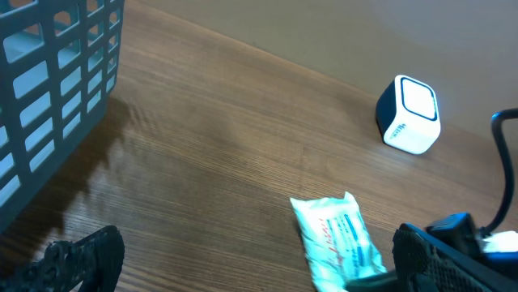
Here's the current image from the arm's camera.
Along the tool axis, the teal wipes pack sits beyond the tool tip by 4.1 inches.
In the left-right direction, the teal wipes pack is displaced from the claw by 3.1 inches right.
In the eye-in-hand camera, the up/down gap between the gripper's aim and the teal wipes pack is 5.0 inches down.
